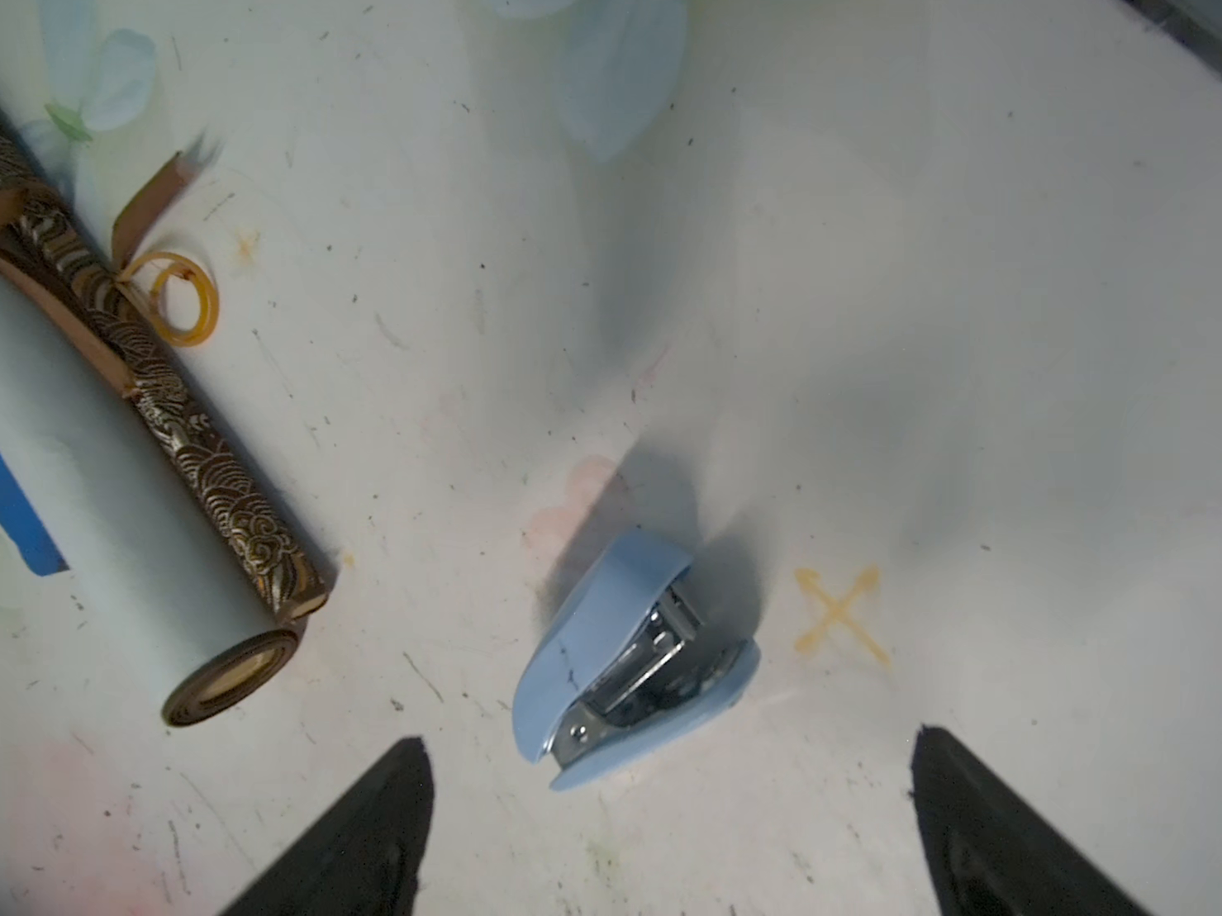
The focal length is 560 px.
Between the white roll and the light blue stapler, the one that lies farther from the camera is the white roll.
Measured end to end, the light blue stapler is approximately 5.4 cm.
